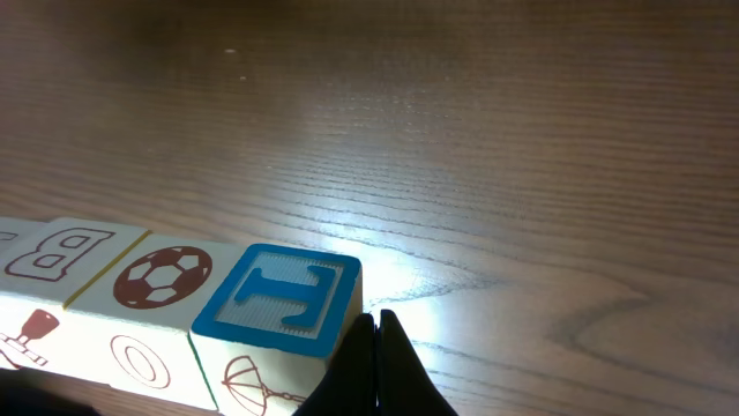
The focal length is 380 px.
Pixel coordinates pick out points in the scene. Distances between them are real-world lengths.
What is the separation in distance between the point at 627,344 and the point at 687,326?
0.034m

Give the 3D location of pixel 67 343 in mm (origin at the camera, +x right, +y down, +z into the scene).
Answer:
(-80, 37, 99)

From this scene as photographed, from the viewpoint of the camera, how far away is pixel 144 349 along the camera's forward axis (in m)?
0.092

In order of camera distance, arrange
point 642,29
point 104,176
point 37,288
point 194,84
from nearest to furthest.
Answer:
point 37,288 < point 642,29 < point 194,84 < point 104,176

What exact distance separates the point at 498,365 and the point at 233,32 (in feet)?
0.911

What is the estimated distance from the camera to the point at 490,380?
0.855ft

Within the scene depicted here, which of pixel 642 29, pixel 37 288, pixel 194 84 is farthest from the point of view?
pixel 194 84

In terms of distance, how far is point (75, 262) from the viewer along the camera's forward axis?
107 millimetres

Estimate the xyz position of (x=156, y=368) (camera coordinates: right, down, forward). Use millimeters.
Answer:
(-54, 41, 95)

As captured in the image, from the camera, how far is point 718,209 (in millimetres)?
205

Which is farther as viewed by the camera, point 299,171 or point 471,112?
point 299,171

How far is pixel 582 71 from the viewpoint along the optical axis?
0.199 meters

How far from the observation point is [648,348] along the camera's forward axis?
0.765ft

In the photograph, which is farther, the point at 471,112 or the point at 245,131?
the point at 245,131

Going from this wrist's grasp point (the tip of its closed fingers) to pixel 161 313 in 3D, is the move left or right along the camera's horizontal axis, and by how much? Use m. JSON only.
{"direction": "left", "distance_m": 0.049}

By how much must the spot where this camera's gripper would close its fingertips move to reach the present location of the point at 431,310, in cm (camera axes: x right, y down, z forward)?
(4.4, 3.6, 15.9)

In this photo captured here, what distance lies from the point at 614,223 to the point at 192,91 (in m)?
0.274

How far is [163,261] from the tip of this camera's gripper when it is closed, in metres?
0.062

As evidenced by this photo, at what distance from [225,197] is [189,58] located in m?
0.092

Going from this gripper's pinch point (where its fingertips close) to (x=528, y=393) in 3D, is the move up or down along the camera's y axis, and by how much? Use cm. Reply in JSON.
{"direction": "down", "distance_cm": 9.5}

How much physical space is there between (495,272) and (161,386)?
19.6cm

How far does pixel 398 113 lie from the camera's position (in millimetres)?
223

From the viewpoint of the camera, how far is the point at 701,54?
18.8 cm

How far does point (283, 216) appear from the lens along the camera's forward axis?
0.256 metres

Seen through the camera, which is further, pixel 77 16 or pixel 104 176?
pixel 104 176

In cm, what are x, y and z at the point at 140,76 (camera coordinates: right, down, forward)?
(-15.1, -8.7, 24.8)
